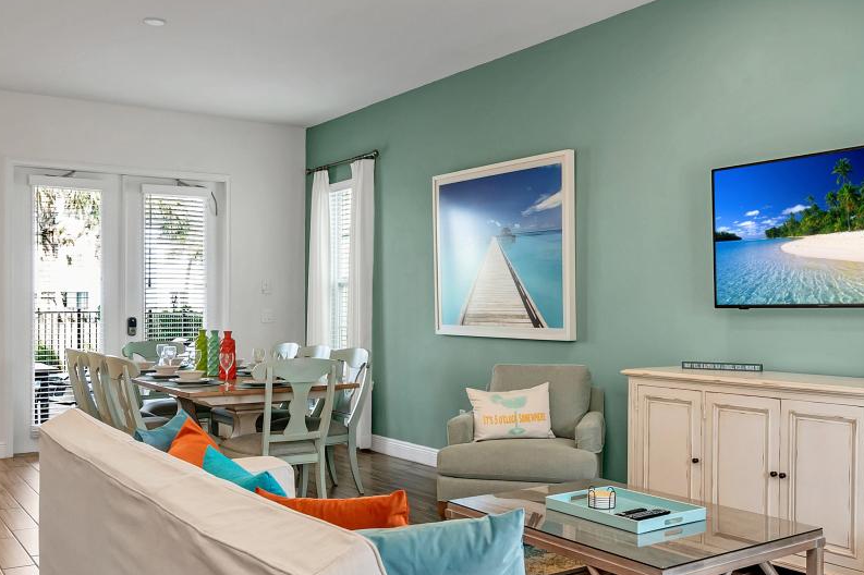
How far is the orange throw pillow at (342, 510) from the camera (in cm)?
199.5
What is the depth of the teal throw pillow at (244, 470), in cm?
229.1
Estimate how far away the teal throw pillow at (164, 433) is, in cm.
280.1
